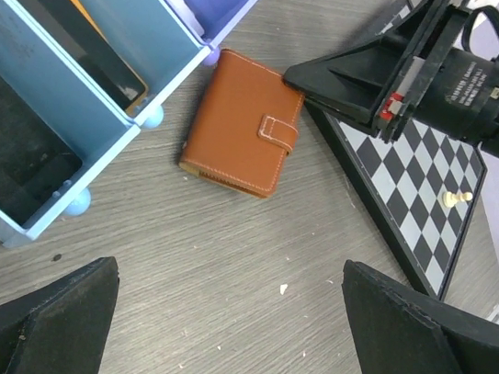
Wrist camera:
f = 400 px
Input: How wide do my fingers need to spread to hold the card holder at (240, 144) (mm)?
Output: 80
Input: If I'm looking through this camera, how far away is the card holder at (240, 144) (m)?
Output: 0.304
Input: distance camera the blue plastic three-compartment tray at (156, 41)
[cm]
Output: 24.8
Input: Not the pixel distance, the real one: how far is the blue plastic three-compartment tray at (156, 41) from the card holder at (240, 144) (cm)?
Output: 9.5
